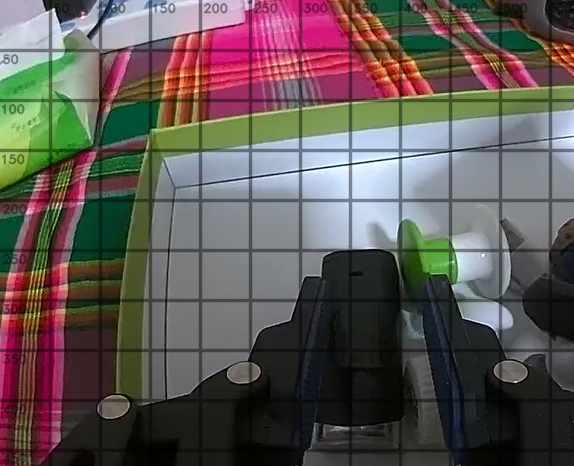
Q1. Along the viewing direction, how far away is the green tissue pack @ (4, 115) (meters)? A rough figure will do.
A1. 0.20 m

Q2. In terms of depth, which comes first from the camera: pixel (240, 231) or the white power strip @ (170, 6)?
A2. Pixel (240, 231)

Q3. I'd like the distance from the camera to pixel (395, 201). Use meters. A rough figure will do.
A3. 0.18 m

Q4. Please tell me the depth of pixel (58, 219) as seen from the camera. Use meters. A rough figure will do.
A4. 0.20 m

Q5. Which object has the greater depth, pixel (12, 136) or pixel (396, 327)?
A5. Pixel (12, 136)

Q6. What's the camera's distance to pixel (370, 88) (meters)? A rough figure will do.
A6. 0.24 m

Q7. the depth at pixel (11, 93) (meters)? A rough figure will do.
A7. 0.21 m

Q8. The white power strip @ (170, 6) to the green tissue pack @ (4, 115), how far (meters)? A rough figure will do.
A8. 0.16 m

